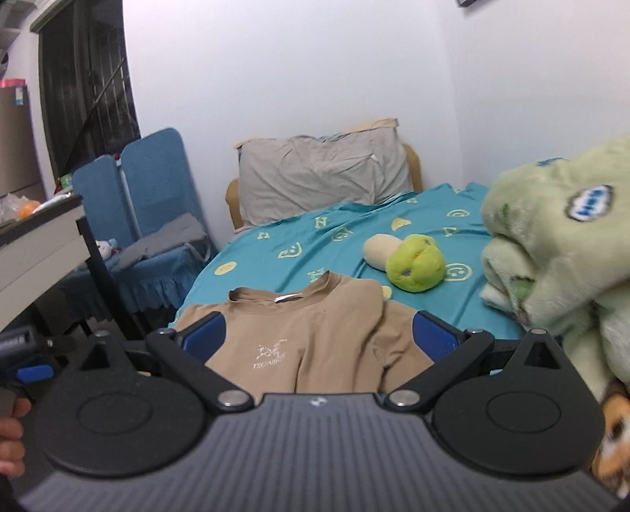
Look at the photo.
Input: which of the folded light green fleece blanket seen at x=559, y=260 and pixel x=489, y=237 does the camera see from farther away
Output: Seen from the camera, of the folded light green fleece blanket seen at x=559, y=260 and pixel x=489, y=237 the further one is pixel x=489, y=237.
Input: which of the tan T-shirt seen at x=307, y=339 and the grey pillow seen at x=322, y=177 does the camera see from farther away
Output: Seen from the camera, of the tan T-shirt seen at x=307, y=339 and the grey pillow seen at x=322, y=177 the further one is the grey pillow.
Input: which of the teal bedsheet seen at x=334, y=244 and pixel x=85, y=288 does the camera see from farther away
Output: Seen from the camera, of the teal bedsheet seen at x=334, y=244 and pixel x=85, y=288 the further one is pixel x=85, y=288.
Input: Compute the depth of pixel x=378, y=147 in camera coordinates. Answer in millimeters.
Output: From the lens, pixel x=378, y=147 is about 1068 millimetres away.
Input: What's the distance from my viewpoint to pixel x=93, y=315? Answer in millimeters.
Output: Relative to the camera, pixel x=93, y=315 sits at a depth of 1043 millimetres.
